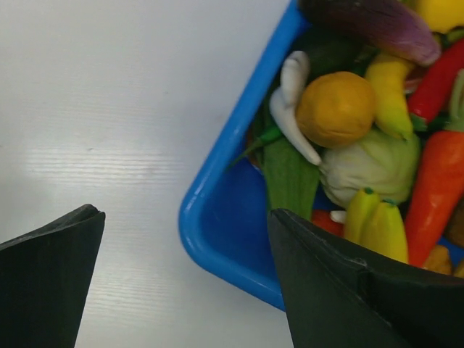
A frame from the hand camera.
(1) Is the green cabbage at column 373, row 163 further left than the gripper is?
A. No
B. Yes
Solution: A.
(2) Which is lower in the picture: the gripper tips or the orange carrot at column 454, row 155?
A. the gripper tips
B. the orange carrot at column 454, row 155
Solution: A.
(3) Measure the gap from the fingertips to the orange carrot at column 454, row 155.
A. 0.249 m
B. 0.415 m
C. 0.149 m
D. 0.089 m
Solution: A.
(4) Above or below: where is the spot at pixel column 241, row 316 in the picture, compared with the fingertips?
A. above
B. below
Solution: B.
